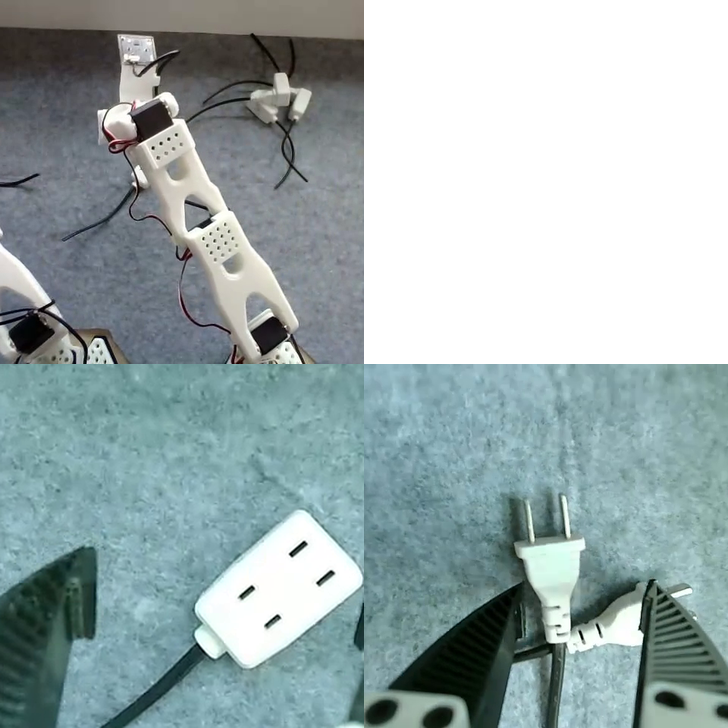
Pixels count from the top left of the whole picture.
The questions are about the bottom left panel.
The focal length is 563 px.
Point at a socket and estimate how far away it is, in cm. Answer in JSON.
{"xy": [278, 589], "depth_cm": 18.3}
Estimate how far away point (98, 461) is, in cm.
21.7
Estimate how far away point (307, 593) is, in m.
0.180
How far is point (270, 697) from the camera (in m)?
0.198
